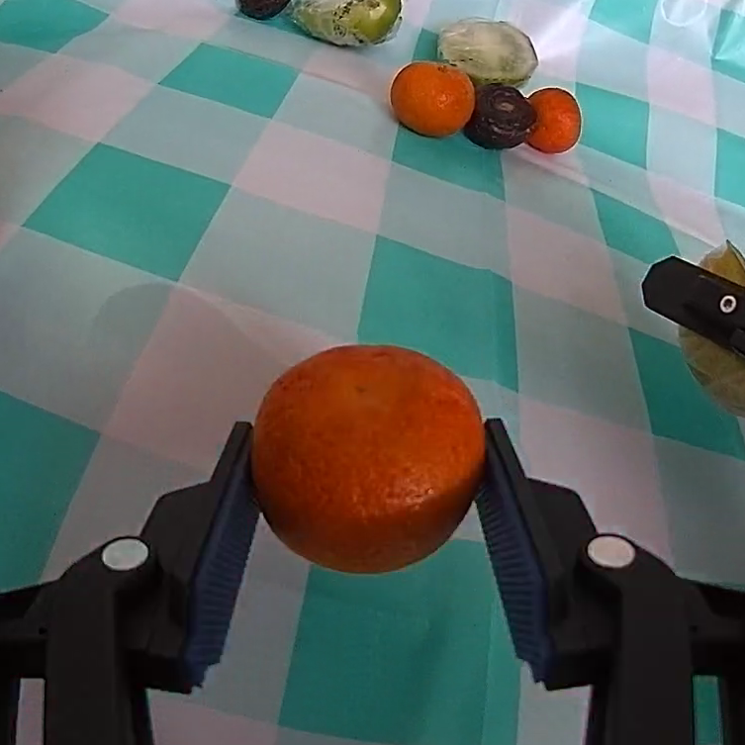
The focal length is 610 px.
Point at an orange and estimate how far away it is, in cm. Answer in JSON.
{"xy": [365, 439], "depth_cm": 9.8}
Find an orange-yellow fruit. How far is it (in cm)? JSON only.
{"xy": [558, 122], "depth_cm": 31.9}
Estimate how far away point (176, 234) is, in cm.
19.4
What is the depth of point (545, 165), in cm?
32.7
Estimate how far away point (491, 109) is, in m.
0.308
